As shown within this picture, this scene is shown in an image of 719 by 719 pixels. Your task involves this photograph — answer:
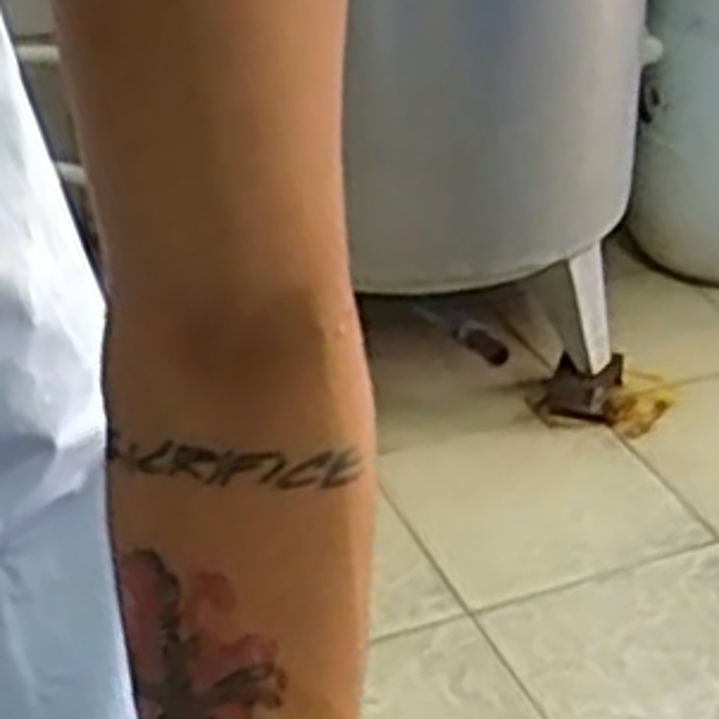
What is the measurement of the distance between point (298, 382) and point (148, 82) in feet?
0.29

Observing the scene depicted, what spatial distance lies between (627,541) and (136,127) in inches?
45.82

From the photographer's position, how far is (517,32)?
151.6 cm

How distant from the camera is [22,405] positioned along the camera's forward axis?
0.53 m

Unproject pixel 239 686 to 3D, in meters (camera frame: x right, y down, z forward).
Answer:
(-0.030, 0.084, 0.368)

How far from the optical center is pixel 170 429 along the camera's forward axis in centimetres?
37.5

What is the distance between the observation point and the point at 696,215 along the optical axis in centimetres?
178.1

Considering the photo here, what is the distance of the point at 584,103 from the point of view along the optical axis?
151.1 cm

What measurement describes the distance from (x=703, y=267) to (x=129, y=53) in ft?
5.34

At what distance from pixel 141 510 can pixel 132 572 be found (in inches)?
0.71

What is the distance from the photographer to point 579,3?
1.49 m

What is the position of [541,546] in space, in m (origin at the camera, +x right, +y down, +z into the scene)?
(0.185, 0.190, 1.426)

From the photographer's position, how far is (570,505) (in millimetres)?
1476

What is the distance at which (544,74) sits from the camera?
4.964 feet

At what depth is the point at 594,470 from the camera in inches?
60.59

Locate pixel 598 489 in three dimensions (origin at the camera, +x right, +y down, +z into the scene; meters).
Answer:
(0.257, 0.139, 1.502)
